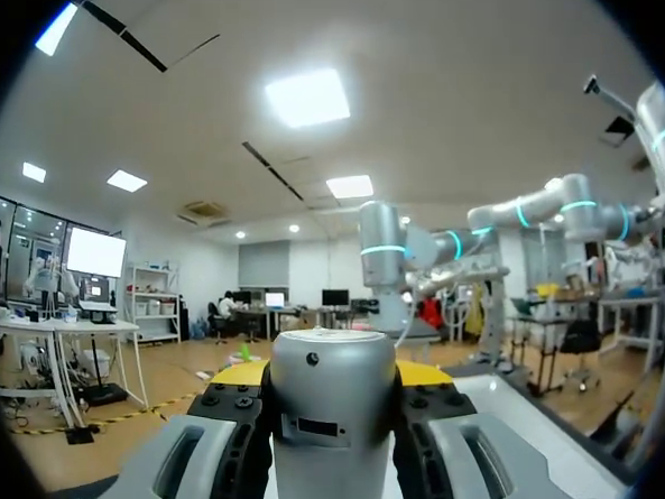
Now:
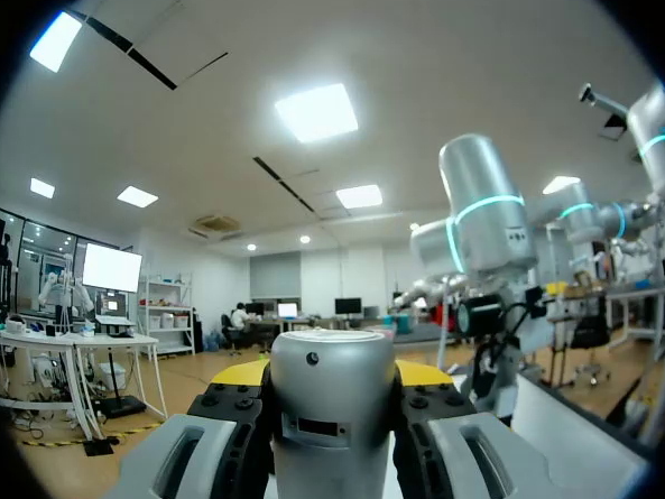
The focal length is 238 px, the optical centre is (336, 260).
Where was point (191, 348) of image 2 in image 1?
[177, 335]
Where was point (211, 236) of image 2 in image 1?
[200, 222]
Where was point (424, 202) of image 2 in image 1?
[416, 196]
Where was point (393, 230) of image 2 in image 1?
hidden
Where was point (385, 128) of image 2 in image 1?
[378, 117]
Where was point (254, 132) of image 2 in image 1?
[243, 117]
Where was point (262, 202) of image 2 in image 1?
[252, 189]
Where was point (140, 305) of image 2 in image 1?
[127, 291]
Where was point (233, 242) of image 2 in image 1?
[222, 229]
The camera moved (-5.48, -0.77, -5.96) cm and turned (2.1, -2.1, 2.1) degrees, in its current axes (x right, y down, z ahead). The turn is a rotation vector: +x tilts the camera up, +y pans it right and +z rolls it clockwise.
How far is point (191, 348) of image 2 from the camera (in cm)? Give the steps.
Match in image 1: (177, 335)
Lens distortion: too large to triangulate
Estimated depth ≈ 401.0 cm
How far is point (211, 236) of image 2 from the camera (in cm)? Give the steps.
Match in image 1: (200, 222)
Lens distortion: too large to triangulate
Estimated depth ≈ 468.9 cm
